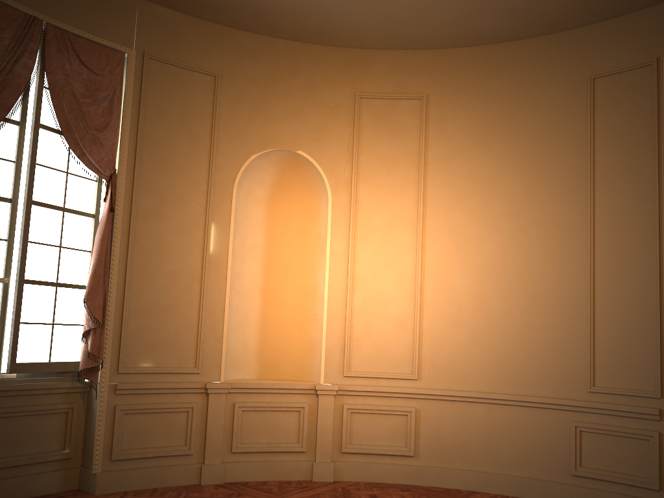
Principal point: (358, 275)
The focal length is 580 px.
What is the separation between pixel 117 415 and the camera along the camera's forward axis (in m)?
4.77

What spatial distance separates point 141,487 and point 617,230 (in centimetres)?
458

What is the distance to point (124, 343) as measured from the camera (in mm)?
4845

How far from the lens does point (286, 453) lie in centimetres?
537

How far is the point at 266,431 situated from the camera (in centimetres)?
535

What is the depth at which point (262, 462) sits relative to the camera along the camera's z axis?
5.29 meters

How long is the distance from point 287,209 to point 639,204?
10.9 ft

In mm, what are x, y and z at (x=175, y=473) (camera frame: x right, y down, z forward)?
(-1589, 1719, 4990)

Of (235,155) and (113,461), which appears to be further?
(235,155)

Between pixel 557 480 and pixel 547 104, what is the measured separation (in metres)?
3.39

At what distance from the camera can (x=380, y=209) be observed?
5.68m

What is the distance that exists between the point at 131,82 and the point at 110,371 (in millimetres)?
2497

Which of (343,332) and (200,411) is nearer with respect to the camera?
(200,411)

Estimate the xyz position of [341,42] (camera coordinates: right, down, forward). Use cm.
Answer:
(-17, -233, 574)

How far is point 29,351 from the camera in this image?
176 inches

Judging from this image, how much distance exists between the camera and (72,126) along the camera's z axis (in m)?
4.63

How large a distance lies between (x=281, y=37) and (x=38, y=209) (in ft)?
9.16

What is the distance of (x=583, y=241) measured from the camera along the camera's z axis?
16.6 feet

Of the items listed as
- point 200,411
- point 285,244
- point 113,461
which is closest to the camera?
point 113,461

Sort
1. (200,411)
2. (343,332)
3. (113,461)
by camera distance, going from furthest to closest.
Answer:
(343,332), (200,411), (113,461)

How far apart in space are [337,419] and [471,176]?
2.67 m

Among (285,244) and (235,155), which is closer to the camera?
(235,155)

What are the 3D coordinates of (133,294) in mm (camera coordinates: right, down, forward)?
(-1925, 164, 4928)
